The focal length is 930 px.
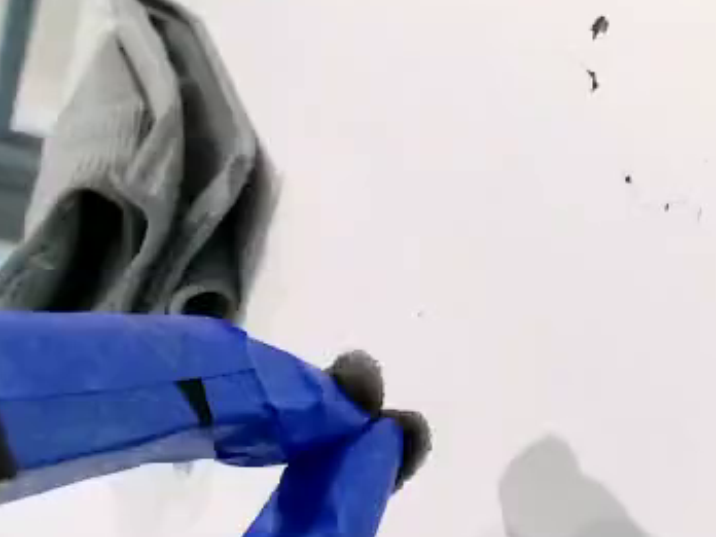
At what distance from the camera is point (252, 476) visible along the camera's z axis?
0.259 m

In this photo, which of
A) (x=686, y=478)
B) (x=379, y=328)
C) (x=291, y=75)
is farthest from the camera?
(x=291, y=75)

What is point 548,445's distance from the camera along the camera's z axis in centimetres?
15.1

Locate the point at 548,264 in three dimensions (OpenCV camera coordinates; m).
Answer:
(0.033, -0.001, 0.159)

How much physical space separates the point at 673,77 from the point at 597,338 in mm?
41

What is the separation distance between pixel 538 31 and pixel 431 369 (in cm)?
6.8

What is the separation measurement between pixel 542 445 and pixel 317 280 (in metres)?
0.104

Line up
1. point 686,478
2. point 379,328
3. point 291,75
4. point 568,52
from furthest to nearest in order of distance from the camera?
1. point 291,75
2. point 379,328
3. point 568,52
4. point 686,478

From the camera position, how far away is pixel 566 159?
0.520 feet

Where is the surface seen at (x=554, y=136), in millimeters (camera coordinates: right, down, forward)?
(35, -23, 163)

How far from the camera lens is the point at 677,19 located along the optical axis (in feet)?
0.460

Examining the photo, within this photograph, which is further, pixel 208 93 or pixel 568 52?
pixel 208 93

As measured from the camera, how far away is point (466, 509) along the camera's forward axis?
16.9 centimetres

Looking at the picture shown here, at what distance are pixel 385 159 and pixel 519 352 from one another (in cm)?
7.4

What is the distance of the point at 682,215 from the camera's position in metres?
0.133

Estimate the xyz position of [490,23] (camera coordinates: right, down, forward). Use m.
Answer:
(0.027, -0.049, 0.188)

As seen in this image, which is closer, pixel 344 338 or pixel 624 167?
pixel 624 167

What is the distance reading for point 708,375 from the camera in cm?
12.3

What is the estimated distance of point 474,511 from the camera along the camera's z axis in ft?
0.546

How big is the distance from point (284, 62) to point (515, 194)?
139 mm

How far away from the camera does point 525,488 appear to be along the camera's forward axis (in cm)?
15.5

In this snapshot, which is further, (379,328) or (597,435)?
(379,328)

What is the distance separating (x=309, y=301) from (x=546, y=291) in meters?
0.099
